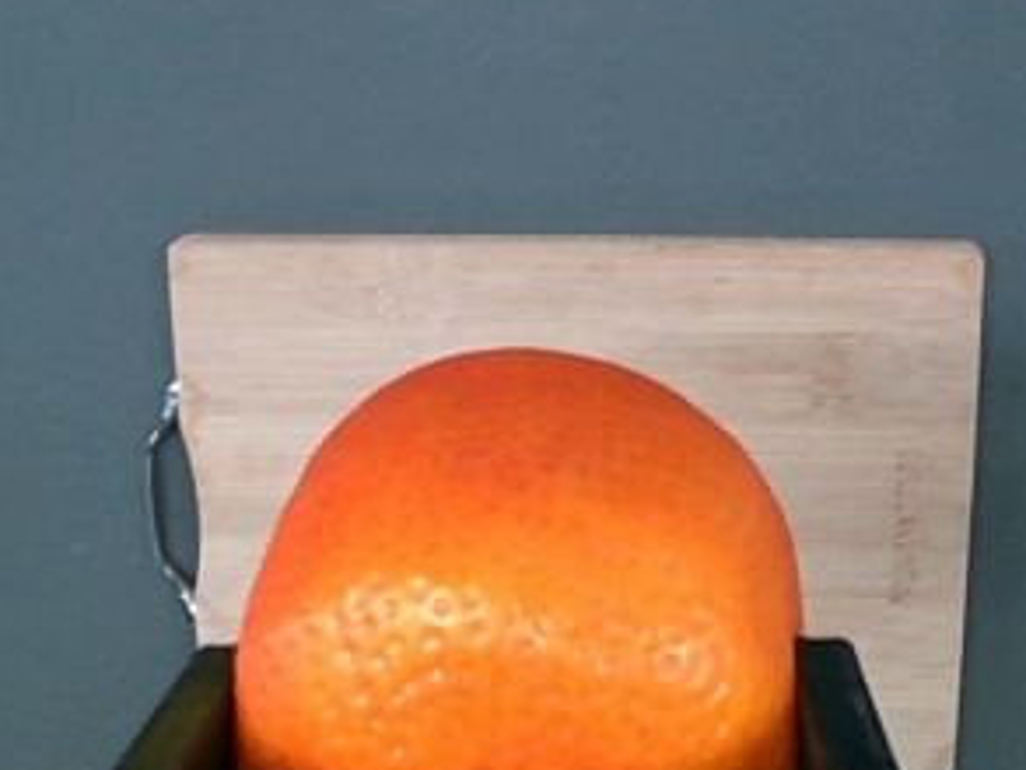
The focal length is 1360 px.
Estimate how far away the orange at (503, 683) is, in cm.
13.8
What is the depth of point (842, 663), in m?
0.148
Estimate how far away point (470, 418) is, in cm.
14.4
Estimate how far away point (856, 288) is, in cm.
54.2
